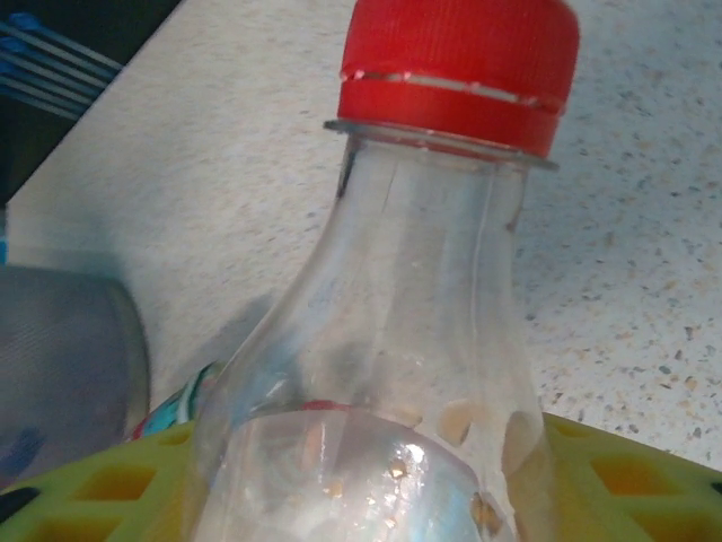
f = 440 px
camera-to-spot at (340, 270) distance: 6.7 cm
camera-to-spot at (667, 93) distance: 16.5 cm
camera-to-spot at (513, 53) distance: 5.5 cm
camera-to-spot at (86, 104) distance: 50.1 cm
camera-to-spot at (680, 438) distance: 15.3 cm
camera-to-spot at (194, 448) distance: 7.3 cm
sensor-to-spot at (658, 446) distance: 15.7 cm
